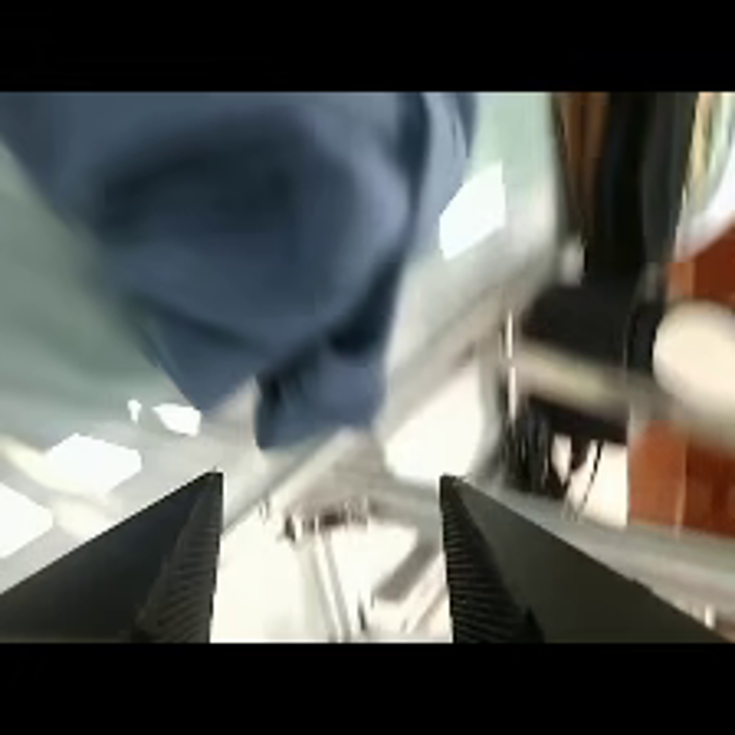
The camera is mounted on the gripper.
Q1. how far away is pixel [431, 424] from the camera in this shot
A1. 484 mm

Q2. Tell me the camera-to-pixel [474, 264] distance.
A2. 509 mm

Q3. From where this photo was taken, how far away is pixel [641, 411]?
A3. 423 mm

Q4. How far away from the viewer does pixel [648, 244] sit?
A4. 576 mm

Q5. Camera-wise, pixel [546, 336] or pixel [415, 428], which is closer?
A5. Pixel [415, 428]

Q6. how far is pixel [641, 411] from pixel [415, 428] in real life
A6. 126 mm

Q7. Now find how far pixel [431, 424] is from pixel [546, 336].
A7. 130 mm

